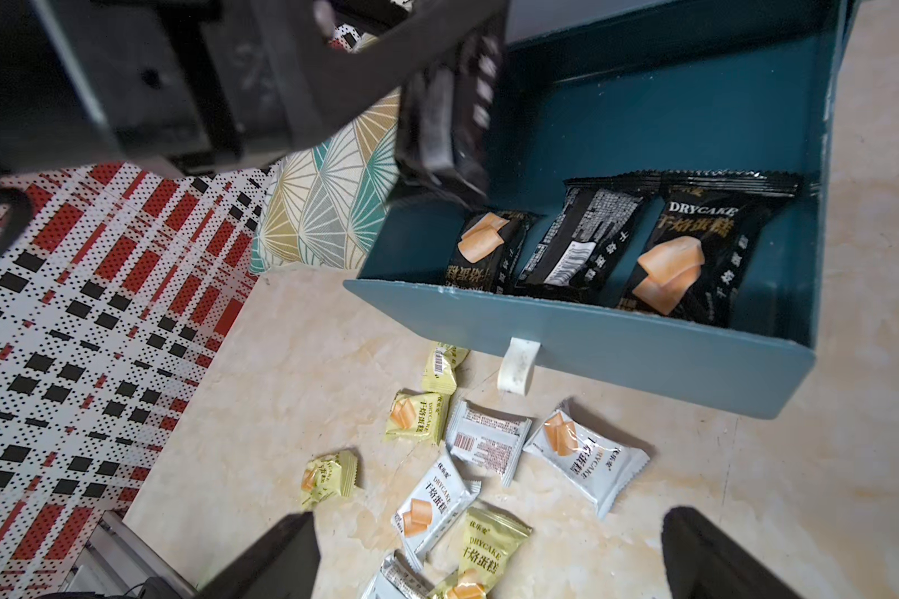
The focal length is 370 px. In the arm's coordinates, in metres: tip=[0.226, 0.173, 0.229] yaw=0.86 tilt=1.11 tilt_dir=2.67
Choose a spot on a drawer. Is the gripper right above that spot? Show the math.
Drawer: pixel (642, 352)
Going straight down, the gripper lands at: (625, 579)
Offset right in the image: about 0.046 m
Offset up in the image: about 0.055 m
Image right, in the arm's axes = (cos(yaw), sin(yaw)) = (cos(0.86), sin(0.86)) = (0.652, 0.758)
Image up, in the arm's axes = (-sin(yaw), cos(yaw)) = (-0.758, 0.652)
Move = offset right * image right + offset up * image up = 0.046 * (0.652, 0.758) + 0.055 * (-0.758, 0.652) = (-0.012, 0.071) m
Goal = tip + move = (0.226, 0.173) + (-0.012, 0.071) = (0.214, 0.244) m
Distance to move = sqrt((-0.012)^2 + 0.071^2) = 0.072 m
Lined up (within 0.02 m)? 0.072 >= 0.02, so no
